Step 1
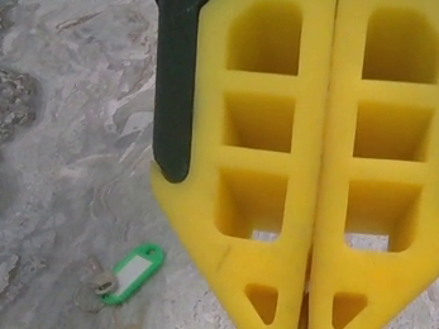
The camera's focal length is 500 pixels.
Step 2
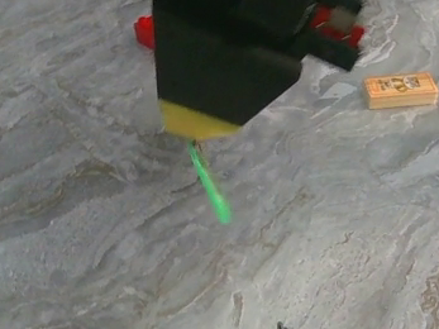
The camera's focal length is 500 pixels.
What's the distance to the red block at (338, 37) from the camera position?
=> 161 millimetres
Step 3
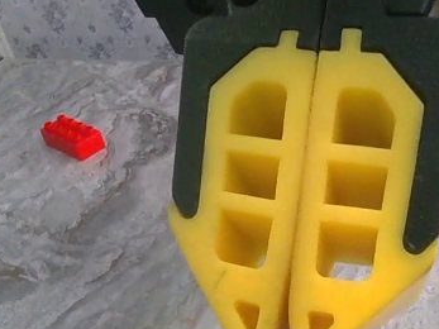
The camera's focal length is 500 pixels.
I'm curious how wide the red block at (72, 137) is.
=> 39 millimetres
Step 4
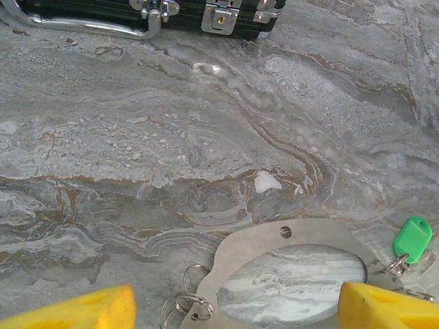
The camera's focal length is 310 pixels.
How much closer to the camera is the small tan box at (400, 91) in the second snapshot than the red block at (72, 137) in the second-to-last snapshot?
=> 67 millimetres
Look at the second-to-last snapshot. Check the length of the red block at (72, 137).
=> 71 millimetres
